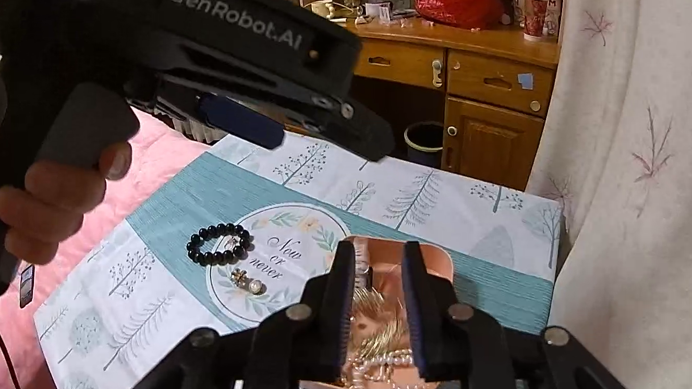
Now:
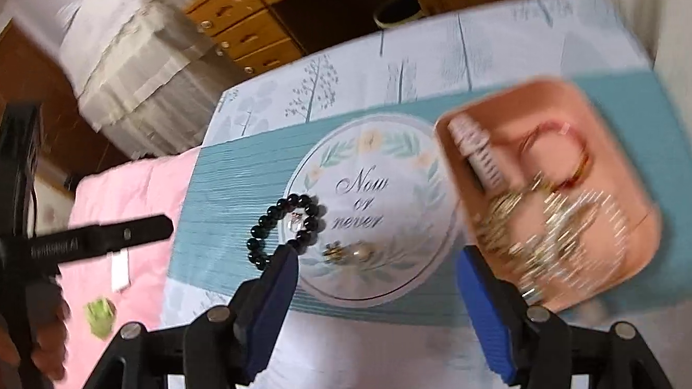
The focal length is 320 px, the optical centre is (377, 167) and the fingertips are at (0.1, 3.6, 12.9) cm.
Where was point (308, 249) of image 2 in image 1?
[226, 265]
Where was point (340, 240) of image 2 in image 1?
[247, 272]
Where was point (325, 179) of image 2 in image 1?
[267, 230]
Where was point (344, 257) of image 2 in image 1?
[243, 283]
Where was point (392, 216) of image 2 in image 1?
[287, 278]
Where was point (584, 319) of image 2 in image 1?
out of view
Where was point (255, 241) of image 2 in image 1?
[198, 238]
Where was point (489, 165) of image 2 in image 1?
[355, 280]
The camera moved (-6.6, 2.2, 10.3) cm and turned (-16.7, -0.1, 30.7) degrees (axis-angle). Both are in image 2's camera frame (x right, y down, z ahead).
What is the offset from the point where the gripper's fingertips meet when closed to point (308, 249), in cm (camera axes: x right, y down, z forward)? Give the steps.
Match in image 1: (226, 265)
Lens distortion: too large to triangulate
Estimated depth ≈ 31.2 cm
Right of the camera ≈ -7.0 cm
Down from the camera ≈ 8.4 cm
Offset = (right, down, depth) - fingertips = (-7.0, 8.4, 31.2) - (0.1, 3.6, 12.9) = (-7.1, 4.8, 18.3) cm
Would closing now pinch that exact spot? no
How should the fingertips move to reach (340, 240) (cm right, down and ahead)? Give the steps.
Match in image 1: (247, 272)
Lens distortion: too large to triangulate
Estimated depth ≈ 30.2 cm
Right of the camera ≈ -3.5 cm
Down from the camera ≈ 7.1 cm
Offset = (right, down, depth) - fingertips = (-3.5, 7.1, 30.2) - (0.1, 3.6, 12.9) = (-3.6, 3.5, 17.3) cm
Would closing now pinch that exact spot? no
